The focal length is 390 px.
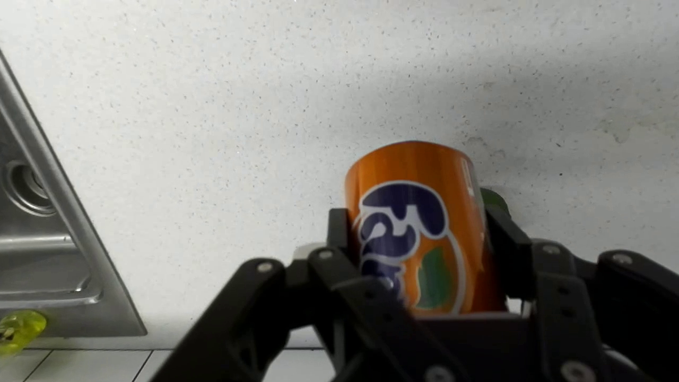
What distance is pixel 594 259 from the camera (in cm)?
48.3

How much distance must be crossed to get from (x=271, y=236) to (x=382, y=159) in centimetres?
39.6

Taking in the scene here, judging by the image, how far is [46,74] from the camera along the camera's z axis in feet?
1.474

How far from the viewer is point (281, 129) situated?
449mm

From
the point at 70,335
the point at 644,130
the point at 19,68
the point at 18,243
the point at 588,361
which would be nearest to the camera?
the point at 588,361

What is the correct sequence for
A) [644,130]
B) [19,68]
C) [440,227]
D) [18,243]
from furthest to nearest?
[18,243] > [19,68] > [644,130] > [440,227]

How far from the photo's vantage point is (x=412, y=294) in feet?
0.409

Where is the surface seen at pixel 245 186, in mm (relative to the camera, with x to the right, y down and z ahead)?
(-123, 0, 491)

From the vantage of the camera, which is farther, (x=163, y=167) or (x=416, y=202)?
(x=163, y=167)

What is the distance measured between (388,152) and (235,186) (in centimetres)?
37.2

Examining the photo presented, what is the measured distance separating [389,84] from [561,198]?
0.793ft

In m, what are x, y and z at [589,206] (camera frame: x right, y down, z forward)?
(0.286, 0.023, 0.450)

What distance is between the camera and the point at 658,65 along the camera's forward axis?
37.3 cm

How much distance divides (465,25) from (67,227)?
0.592m

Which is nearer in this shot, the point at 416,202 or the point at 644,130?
the point at 416,202

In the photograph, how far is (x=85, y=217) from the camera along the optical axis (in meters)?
0.547

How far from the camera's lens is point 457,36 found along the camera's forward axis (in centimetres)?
38.1

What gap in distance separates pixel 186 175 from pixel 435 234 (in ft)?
1.406

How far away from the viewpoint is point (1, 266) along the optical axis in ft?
2.326

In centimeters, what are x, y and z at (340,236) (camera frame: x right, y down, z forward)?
(-0.1, 1.8, 14.1)

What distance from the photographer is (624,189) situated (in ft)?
1.430

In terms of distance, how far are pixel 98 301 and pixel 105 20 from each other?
1.448ft

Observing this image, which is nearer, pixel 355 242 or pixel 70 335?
pixel 355 242
